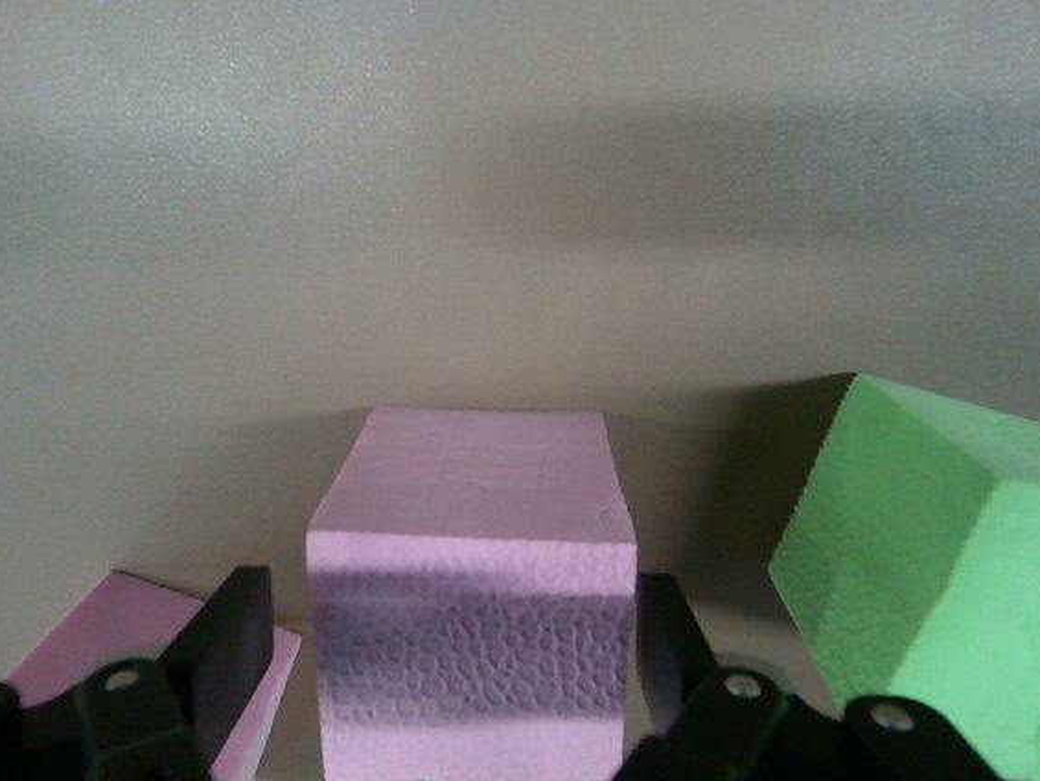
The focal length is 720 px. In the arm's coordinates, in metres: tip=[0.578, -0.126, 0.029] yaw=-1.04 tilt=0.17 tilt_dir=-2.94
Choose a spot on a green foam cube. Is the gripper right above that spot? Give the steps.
Green foam cube: at (947, 551)
Spot straight below the gripper: (454, 616)
Error right in the picture ≈ 0.094 m
Error up in the picture ≈ 0.030 m
Picture right, in the arm's axes = (cos(yaw), sin(yaw)) = (cos(-1.04), sin(-1.04)) = (0.506, -0.862)
Picture up, in the arm's axes = (-sin(yaw), cos(yaw)) = (0.862, 0.506)
Move = error right × picture right + error up × picture up = 0.094 × (0.506, -0.862) + 0.030 × (0.862, 0.506) = (0.073, -0.066) m
New position = tip + move = (0.578, -0.126) + (0.073, -0.066) = (0.651, -0.192) m
Distance to move = √(0.073² + (-0.066)²) = 0.098 m
Lined up (within 0.02 m)? 0.098 ≥ 0.02, so no
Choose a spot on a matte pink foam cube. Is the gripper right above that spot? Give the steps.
Matte pink foam cube: at (472, 625)
Spot straight below the gripper: (454, 616)
Error right in the picture ≈ 0.007 m
Error up in the picture ≈ 0.018 m
Picture right, in the arm's axes = (cos(yaw), sin(yaw)) = (cos(-1.04), sin(-1.04)) = (0.506, -0.862)
Picture up, in the arm's axes = (-sin(yaw), cos(yaw)) = (0.862, 0.506)
Move = error right × picture right + error up × picture up = 0.007 × (0.506, -0.862) + 0.018 × (0.862, 0.506) = (0.019, 0.003) m
New position = tip + move = (0.578, -0.126) + (0.019, 0.003) = (0.597, -0.123) m
Distance to move = √(0.019² + 0.003²) = 0.019 m
Lined up (within 0.02 m)? 0.019 < 0.02, so yes
